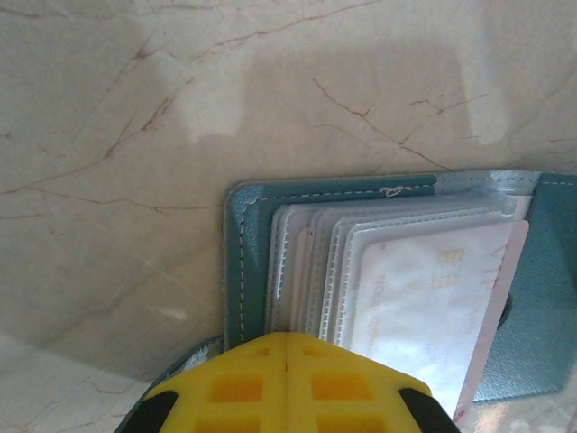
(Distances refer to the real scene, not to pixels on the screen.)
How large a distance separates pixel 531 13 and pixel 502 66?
0.014 metres

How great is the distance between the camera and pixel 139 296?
0.079 meters

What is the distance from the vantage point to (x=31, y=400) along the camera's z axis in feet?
0.254

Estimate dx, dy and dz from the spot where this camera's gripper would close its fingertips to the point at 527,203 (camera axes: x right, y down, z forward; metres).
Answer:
(0.073, -0.040, 0.013)

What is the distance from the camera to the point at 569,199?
0.365ft

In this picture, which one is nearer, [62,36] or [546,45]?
[62,36]

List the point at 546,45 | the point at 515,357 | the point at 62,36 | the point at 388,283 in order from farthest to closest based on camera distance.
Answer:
the point at 515,357 > the point at 546,45 > the point at 388,283 > the point at 62,36

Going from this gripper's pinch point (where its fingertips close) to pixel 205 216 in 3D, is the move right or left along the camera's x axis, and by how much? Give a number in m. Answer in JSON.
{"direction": "left", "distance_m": 0.018}

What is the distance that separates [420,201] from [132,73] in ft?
0.215

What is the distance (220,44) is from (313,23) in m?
0.020

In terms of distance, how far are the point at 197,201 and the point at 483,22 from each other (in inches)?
3.27

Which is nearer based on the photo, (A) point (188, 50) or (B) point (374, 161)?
(A) point (188, 50)

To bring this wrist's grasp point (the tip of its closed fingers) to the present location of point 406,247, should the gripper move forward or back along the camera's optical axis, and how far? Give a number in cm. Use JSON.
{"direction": "back", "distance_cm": 1.8}

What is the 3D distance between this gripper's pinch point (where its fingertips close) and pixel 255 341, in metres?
0.014

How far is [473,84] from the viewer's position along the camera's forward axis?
9.4 cm

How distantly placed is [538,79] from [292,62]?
0.262 ft

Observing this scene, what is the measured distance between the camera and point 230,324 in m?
0.086

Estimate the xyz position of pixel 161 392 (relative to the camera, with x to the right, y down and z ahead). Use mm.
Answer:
(-22, 31, 63)

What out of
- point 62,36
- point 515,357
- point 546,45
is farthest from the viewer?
point 515,357

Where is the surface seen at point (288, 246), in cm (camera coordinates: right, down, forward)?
(0.1, 0.6, 7.7)

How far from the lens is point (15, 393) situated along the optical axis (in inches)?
2.97

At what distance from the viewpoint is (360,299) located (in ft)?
0.251

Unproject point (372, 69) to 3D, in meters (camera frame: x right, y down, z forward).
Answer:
(0.020, -0.034, 0.080)

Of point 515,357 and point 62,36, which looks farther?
point 515,357

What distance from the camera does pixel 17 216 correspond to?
2.49 inches

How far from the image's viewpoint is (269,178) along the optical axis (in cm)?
8.0

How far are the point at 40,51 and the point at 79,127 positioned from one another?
0.041 feet
